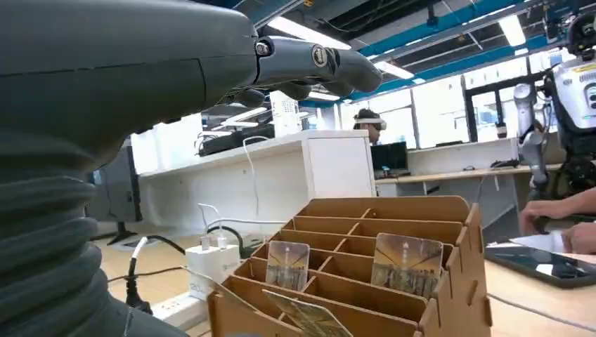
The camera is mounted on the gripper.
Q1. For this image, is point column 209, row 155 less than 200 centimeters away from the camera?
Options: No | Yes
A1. Yes

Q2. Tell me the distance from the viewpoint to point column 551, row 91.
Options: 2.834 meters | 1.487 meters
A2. 1.487 meters

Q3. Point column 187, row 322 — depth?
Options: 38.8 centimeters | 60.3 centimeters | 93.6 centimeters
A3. 38.8 centimeters

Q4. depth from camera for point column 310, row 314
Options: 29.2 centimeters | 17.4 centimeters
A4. 17.4 centimeters

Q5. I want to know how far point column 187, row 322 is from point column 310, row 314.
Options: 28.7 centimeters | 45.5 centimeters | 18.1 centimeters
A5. 28.7 centimeters

